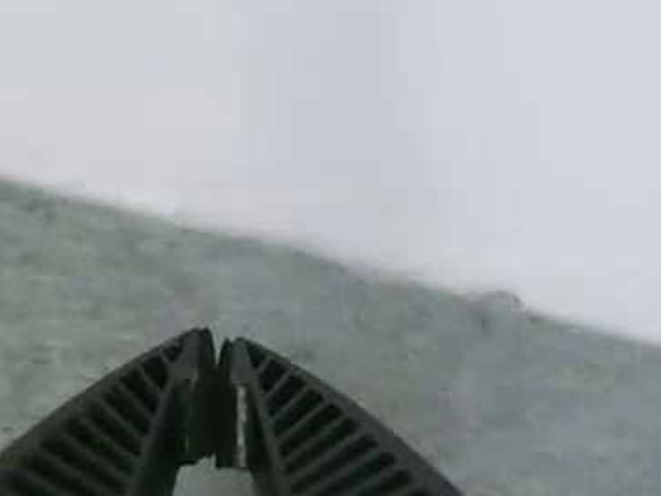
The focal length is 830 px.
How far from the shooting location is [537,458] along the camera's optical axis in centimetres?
25.7

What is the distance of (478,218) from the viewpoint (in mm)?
305

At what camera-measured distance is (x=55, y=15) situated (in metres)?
0.259

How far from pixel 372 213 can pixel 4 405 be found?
5.55 inches

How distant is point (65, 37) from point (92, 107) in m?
0.025

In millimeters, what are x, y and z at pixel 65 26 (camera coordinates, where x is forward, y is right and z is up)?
(261, -86, 72)

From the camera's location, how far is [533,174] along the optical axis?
11.84 inches

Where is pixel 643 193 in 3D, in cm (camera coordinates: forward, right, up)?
(31.1, 11.2, 2.0)

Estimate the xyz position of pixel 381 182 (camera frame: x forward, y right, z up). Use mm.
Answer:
(294, 18, 23)

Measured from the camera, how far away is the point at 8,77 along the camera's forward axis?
0.265 m

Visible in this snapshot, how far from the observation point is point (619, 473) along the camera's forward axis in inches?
10.47

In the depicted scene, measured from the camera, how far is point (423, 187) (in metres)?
0.297

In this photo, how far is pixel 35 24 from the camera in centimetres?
25.9

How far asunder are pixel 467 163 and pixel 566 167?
36mm

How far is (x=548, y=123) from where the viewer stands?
0.293 metres
